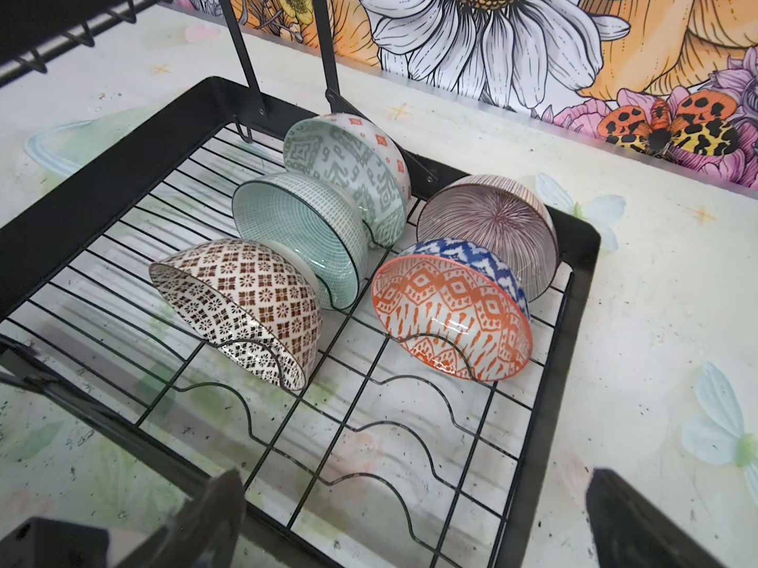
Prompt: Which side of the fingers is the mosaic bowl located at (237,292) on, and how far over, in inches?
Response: 3.7 inches left to line up with the mosaic bowl located at (237,292).

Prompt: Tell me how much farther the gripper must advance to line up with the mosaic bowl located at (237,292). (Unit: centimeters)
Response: 10.7 centimeters along the approach axis.

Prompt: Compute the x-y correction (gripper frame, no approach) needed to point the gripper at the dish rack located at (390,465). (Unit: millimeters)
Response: To center the dish rack located at (390,465) on the tool axis, the gripper moves 17 millimeters left and 137 millimeters down.

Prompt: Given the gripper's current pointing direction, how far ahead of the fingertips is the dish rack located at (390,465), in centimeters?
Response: Around 11.5 centimeters to go.

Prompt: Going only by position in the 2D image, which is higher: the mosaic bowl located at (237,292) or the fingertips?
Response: In the 2D image, the mosaic bowl located at (237,292) appears higher than the fingertips.

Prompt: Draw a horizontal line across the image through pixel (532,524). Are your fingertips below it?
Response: No.

